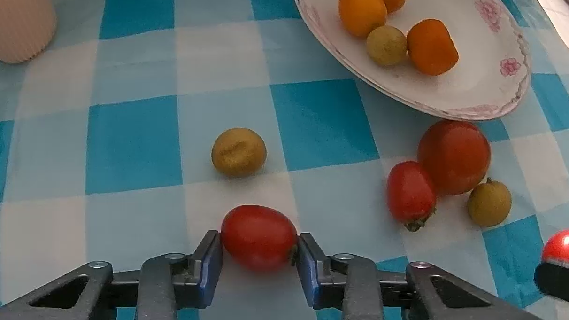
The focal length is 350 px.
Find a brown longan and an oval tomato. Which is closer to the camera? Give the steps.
Brown longan: pixel (238, 152), depth ≈ 17.0 cm
Oval tomato: pixel (259, 237), depth ≈ 14.0 cm
Depths: 14.0 < 17.0
Answer: oval tomato
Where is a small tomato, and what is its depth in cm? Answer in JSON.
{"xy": [411, 196], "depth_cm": 16.6}
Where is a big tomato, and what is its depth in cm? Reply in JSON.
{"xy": [454, 156], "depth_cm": 16.5}
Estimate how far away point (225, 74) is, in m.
0.213
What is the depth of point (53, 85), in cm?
20.1
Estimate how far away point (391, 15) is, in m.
0.235
